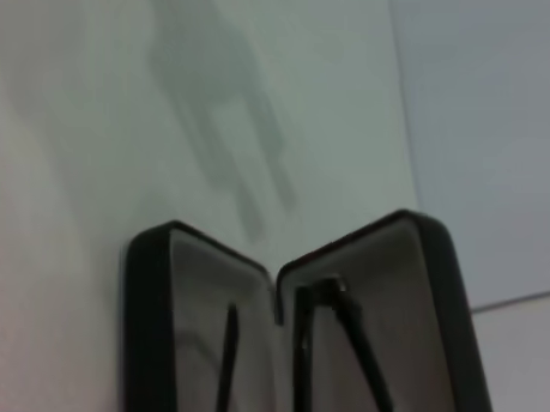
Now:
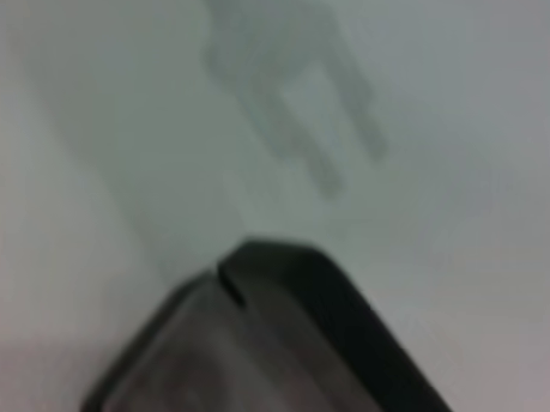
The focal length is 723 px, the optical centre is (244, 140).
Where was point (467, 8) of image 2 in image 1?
[349, 90]
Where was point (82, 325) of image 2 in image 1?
[38, 368]
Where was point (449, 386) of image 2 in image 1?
out of view
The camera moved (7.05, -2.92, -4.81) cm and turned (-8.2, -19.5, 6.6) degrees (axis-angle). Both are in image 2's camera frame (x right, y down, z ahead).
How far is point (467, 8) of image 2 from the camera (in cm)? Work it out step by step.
Same point in image 1: (349, 90)
Lens distortion: small
Without the rotation = (349, 90) rotated by (8.2, 19.5, -6.6) degrees = (616, -58)
Disparity in x = 616 - 467 = 149 px
Pixels from centre = 616 - 244 = 372 px
Depth = (focal length * move right - pixels from centre * move ahead) / disparity = (723 * 7.05 - 372 * (-4.81)) / 149 = (5097.15 - (-1789.32)) / 149 = 6886.47 / 149 = 46.2 cm
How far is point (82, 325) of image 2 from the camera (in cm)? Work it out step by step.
Same point in image 1: (38, 368)
Lens distortion: small
Without the rotation = (38, 368) rotated by (8.2, 19.5, -6.6) degrees = (312, 259)
Disparity in x = 312 - 82 = 230 px
Pixels from centre = 312 - 244 = 68 px
Depth = (focal length * move right - pixels from centre * move ahead) / disparity = (723 * 7.05 - 68 * (-4.81)) / 230 = (5097.15 - (-327.08)) / 230 = 5424.23 / 230 = 23.6 cm
